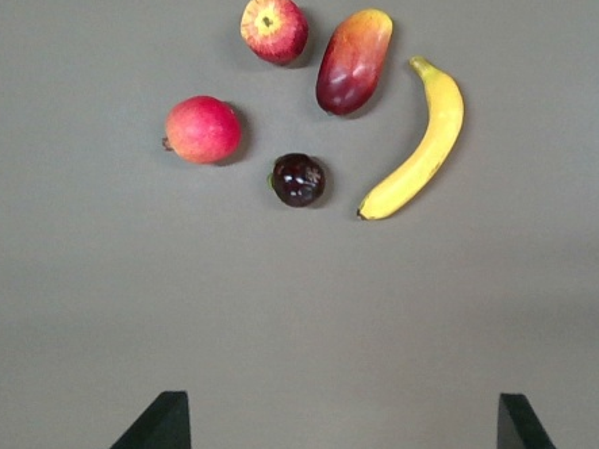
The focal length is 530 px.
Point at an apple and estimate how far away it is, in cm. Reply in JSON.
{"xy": [273, 26], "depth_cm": 54.8}
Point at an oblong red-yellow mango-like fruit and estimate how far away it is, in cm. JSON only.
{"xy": [354, 54], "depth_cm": 54.9}
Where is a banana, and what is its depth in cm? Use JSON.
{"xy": [415, 172], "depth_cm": 57.0}
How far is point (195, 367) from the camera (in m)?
0.654
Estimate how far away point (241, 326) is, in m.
0.644
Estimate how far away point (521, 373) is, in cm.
61.8
